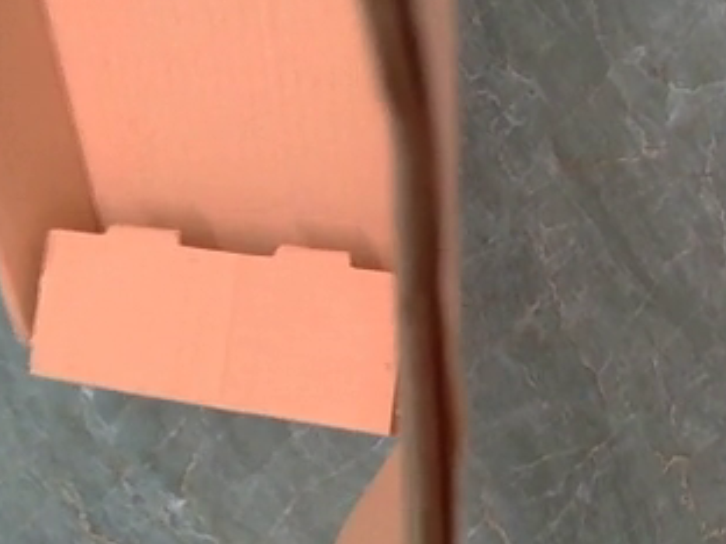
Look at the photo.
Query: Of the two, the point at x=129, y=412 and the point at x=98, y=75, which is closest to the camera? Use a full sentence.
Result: The point at x=129, y=412 and the point at x=98, y=75 differ in depth, and the closer of them is the point at x=98, y=75.
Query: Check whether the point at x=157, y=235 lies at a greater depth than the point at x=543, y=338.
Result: No
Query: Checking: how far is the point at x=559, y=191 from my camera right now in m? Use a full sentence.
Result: The point at x=559, y=191 appears at a camera distance of 0.31 m.
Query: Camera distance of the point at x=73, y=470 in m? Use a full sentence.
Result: The point at x=73, y=470 is at a depth of 0.27 m.
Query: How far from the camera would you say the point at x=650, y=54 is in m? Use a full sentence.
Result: In camera coordinates, the point at x=650, y=54 has a depth of 0.31 m.
